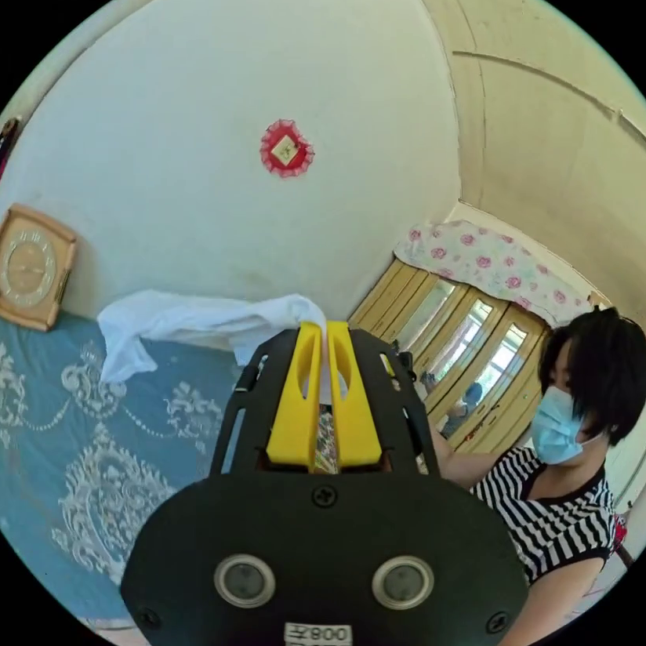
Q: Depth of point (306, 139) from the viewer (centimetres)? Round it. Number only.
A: 91
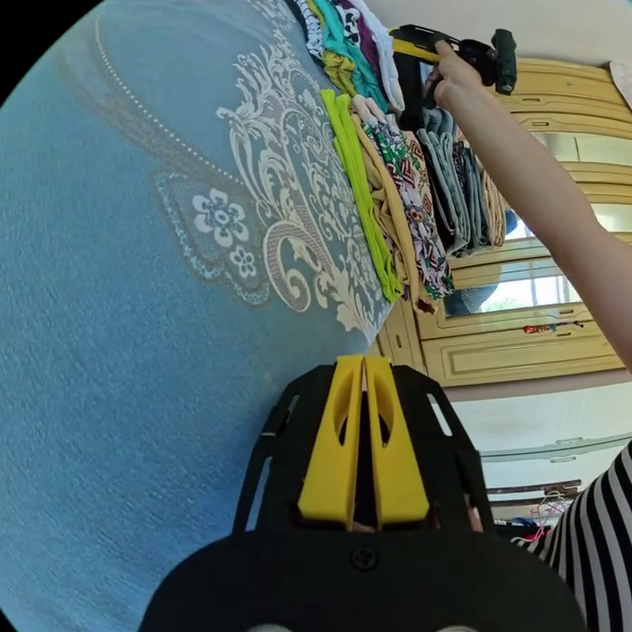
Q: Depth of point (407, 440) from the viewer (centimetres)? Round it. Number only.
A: 7
